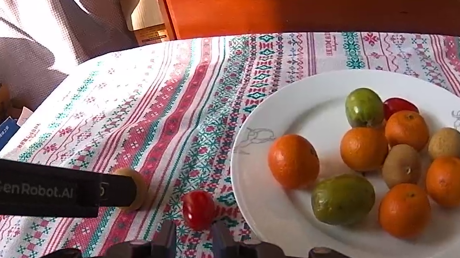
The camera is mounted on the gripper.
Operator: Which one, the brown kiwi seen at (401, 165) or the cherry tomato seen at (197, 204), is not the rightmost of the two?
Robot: The cherry tomato.
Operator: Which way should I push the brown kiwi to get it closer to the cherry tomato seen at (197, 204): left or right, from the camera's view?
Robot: Left.
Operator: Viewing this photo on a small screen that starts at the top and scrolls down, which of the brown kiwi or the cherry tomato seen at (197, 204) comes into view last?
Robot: The cherry tomato.
